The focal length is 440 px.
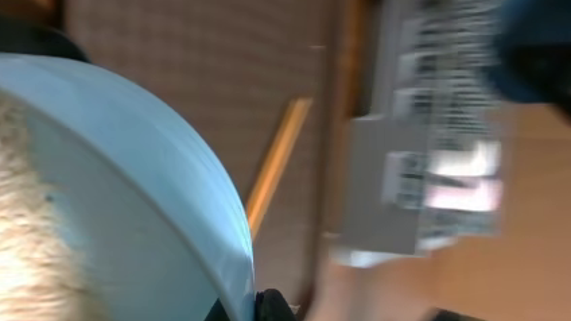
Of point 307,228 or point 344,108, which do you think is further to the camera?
point 344,108

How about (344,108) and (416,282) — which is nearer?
(344,108)

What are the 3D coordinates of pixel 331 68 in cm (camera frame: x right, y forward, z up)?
(4.9, 47.7, 9.9)

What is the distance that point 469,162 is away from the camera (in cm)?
69.0

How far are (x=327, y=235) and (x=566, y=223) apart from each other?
65.3 cm

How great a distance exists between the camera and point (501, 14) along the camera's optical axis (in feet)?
2.47

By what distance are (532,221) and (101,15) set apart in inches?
37.92

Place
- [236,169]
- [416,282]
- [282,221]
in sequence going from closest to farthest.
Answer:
[236,169] → [282,221] → [416,282]

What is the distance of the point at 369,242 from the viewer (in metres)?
0.50

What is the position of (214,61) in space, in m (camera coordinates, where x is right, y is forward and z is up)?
(-0.053, 0.318, 0.073)

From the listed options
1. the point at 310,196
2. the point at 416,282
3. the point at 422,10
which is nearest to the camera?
the point at 310,196

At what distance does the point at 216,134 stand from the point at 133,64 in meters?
0.09

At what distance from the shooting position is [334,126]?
0.50m

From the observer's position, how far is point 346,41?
50.3cm

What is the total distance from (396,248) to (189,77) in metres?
0.30

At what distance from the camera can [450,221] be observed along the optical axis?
0.74 meters

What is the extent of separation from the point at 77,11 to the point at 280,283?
0.31 meters

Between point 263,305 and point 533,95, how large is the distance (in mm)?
349

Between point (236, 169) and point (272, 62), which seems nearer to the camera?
point (236, 169)

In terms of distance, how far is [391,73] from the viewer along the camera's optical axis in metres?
0.50

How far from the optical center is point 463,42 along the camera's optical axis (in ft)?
1.83

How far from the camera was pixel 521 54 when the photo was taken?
1.189 ft

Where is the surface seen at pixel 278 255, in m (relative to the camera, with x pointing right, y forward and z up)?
(-0.008, 0.420, -0.091)
